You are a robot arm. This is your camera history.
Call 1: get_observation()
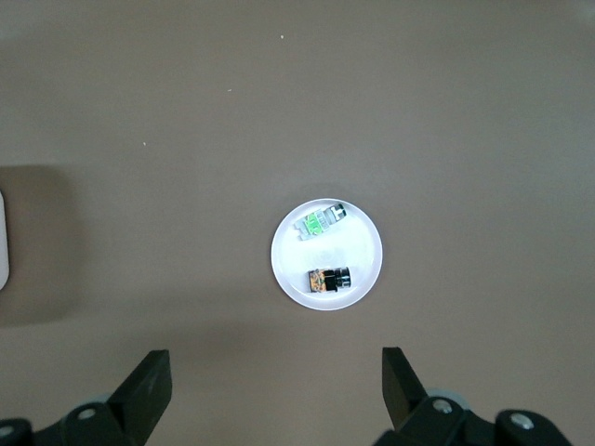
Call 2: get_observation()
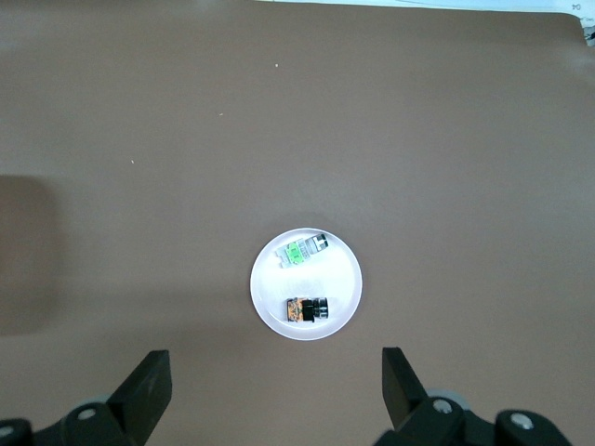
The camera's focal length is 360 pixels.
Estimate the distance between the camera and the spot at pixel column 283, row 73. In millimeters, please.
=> About 623 millimeters.
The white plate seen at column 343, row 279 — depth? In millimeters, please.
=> About 613 millimeters.
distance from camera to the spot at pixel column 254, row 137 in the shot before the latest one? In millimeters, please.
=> About 605 millimeters.
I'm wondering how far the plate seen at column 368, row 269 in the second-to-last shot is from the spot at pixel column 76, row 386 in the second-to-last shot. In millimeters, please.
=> About 517 millimeters.
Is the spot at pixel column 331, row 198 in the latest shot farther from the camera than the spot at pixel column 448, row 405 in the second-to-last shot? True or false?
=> True.
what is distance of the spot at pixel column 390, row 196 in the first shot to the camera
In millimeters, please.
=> About 618 millimeters.
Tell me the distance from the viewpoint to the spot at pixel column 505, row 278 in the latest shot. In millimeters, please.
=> About 634 millimeters.
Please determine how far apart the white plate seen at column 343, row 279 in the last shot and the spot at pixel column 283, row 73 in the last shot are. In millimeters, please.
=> About 370 millimeters.
